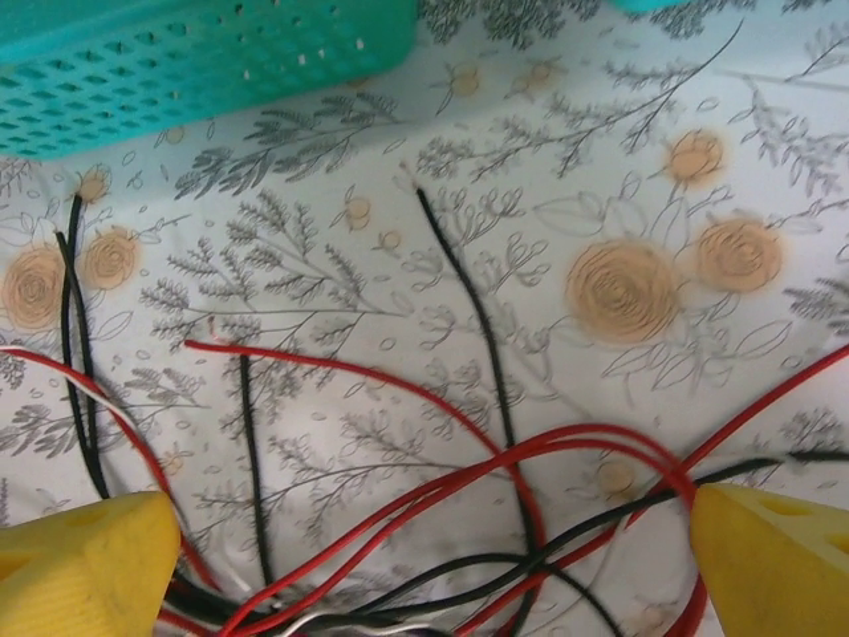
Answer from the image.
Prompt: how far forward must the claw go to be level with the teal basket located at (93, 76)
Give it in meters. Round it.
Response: Roughly 0.12 meters.

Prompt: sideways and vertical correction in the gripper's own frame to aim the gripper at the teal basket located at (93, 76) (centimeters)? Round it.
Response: The gripper should go 11 centimeters left and 7 centimeters up.

